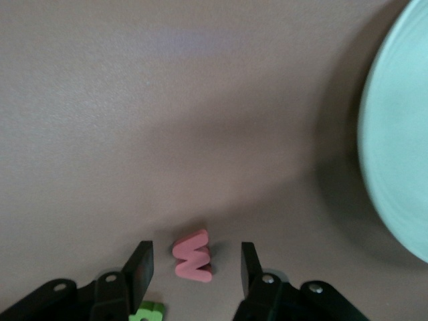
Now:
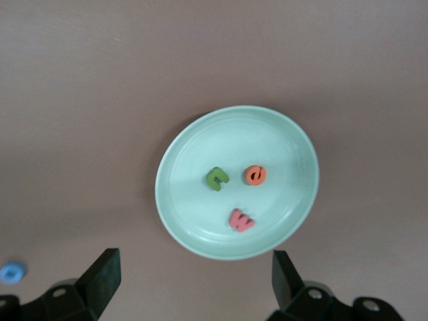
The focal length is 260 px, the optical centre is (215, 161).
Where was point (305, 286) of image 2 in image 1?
on the gripper
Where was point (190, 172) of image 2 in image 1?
[403, 115]
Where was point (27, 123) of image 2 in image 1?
[103, 91]
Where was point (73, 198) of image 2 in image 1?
[198, 215]
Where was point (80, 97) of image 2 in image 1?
[183, 18]
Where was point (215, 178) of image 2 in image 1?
out of view
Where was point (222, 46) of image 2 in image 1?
out of view
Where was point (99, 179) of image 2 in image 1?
[237, 169]
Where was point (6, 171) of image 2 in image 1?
[83, 189]
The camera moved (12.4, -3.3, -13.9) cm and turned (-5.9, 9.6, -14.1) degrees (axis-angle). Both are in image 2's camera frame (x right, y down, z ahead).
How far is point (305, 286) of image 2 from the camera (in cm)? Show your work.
In image 1: it moves with the camera, so can't triangulate
Depth by eye ≈ 11.2 cm
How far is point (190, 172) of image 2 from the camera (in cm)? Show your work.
In image 1: (403, 115)
Lens distortion: small
With the camera's turn undone = (403, 115) rotated by (5.9, -9.6, 14.1) degrees = (354, 132)
Parallax in x = 354 - 190 = 164 px
Pixels from centre = 354 - 215 = 139 px
Depth = (focal length × move right - pixels from centre × move ahead) / parallax = (260 × 12.4 - 139 × (-13.9)) / 164 = (3224 - (-1932.1)) / 164 = 5156.1 / 164 = 31.4 cm
